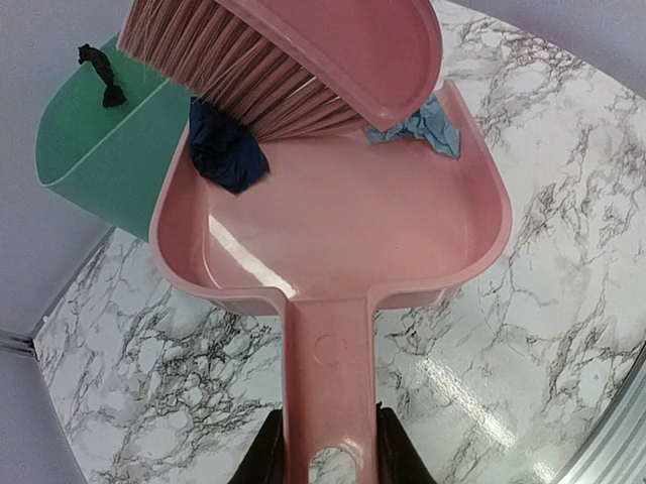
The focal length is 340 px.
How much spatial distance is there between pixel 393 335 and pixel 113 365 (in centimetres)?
41.2

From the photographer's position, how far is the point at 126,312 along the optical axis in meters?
0.454

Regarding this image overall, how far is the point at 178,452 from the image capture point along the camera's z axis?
357 mm

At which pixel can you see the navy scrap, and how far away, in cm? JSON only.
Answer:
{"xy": [227, 151], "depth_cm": 15.0}

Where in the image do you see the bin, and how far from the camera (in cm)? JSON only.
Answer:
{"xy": [101, 151], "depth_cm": 19.8}

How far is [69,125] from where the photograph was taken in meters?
0.300

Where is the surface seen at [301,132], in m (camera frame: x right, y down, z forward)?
(-0.014, -0.056, 0.158)

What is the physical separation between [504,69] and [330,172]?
19.22 inches

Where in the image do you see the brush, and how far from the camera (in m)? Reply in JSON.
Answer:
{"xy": [333, 49], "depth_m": 0.109}

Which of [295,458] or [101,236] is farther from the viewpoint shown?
[101,236]

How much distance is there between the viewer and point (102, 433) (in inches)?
15.34

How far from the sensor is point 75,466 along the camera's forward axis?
37.8cm

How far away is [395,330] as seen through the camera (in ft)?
1.170

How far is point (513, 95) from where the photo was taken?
43.1 centimetres

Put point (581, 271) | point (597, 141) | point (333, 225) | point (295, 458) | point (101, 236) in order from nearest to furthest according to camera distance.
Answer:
point (295, 458), point (333, 225), point (581, 271), point (597, 141), point (101, 236)

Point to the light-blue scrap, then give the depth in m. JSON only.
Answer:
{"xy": [425, 126], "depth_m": 0.150}

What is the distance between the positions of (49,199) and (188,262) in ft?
1.625

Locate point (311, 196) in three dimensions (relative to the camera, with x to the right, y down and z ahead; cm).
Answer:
(-0.8, -2.4, 15.1)

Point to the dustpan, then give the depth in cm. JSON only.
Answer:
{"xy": [342, 232], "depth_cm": 14.5}

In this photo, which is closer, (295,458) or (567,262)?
(295,458)

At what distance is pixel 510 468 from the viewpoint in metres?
0.269

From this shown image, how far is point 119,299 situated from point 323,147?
469mm
